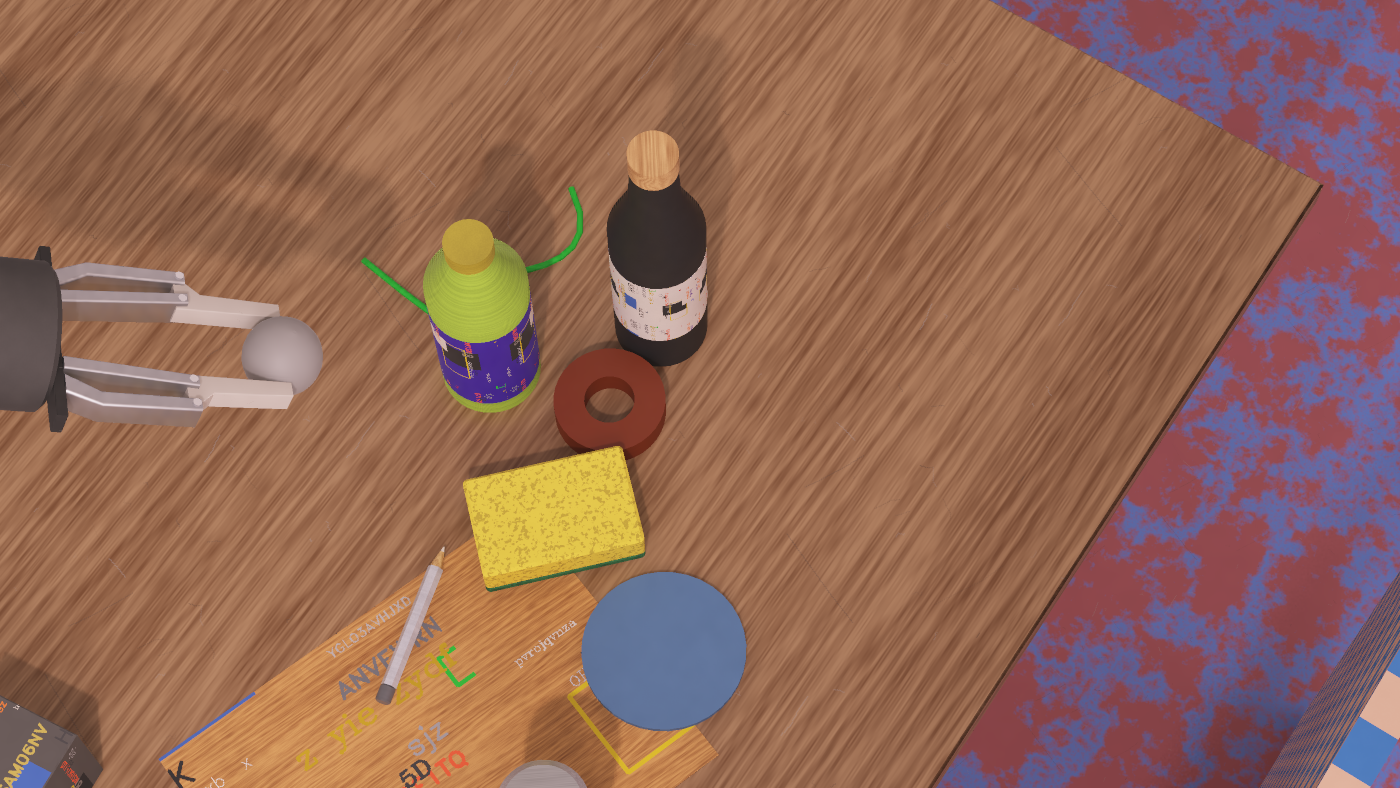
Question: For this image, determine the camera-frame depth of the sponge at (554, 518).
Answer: Seen from the camera, the sponge at (554, 518) lies at a depth of 1.68 meters.

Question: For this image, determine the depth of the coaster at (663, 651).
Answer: Seen from the camera, the coaster at (663, 651) lies at a depth of 1.67 meters.

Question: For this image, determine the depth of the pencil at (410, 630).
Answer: Seen from the camera, the pencil at (410, 630) lies at a depth of 1.67 meters.

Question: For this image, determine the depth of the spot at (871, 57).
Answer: Seen from the camera, the spot at (871, 57) lies at a depth of 1.85 meters.

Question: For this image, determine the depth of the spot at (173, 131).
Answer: Seen from the camera, the spot at (173, 131) lies at a depth of 1.83 meters.

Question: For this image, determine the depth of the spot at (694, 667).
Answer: Seen from the camera, the spot at (694, 667) lies at a depth of 1.67 meters.

